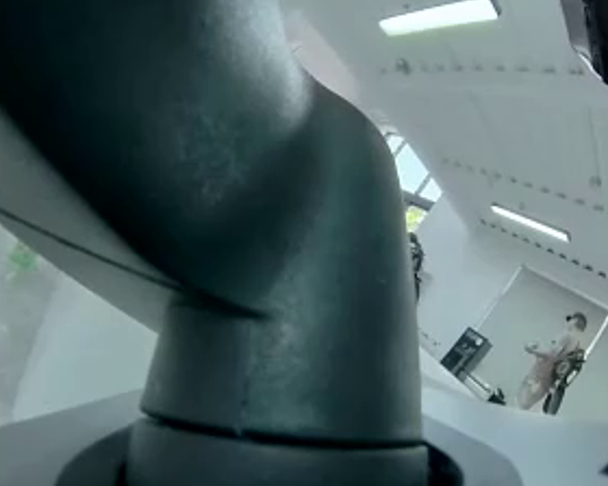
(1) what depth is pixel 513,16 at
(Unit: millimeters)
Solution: 2084 millimeters
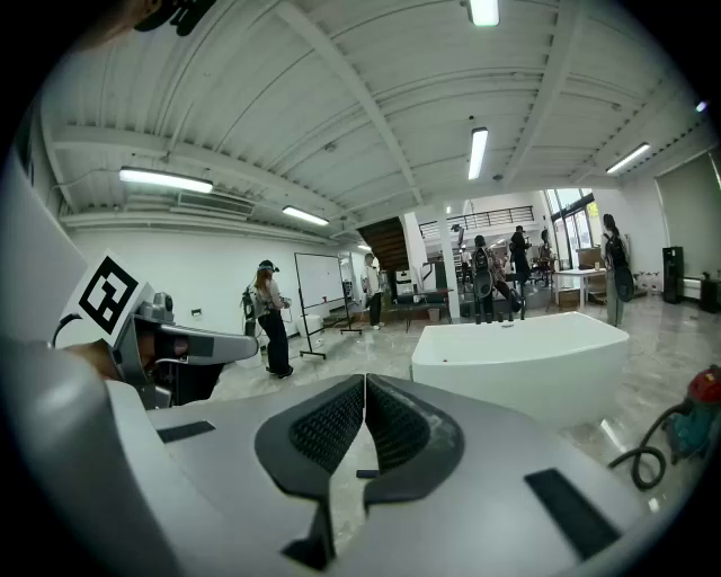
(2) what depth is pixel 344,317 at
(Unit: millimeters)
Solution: 5108 millimeters
